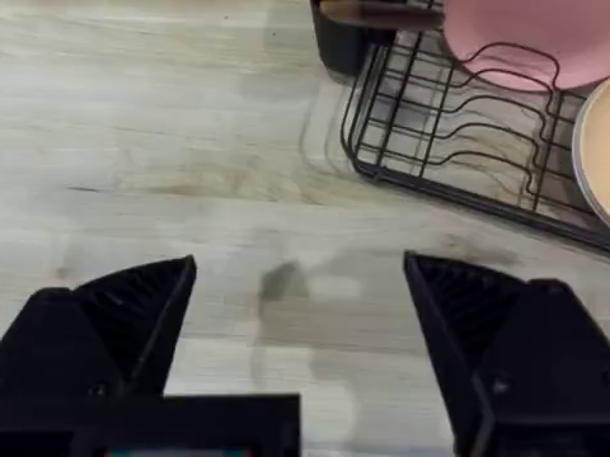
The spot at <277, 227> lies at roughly 45.4 centimeters from the camera.
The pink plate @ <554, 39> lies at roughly 42.1 centimeters from the camera.
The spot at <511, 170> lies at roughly 46.3 centimeters from the camera.
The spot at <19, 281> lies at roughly 44.5 centimeters from the camera.
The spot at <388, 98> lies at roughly 47.2 centimeters from the camera.
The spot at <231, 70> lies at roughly 47.6 centimeters from the camera.
